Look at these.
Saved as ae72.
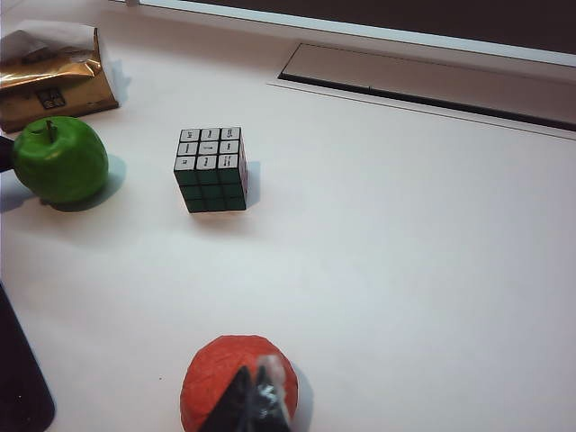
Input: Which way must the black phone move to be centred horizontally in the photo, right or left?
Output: right
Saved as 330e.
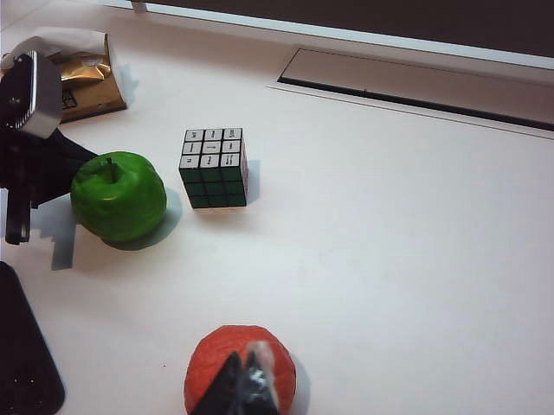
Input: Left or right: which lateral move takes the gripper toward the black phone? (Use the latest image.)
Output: left
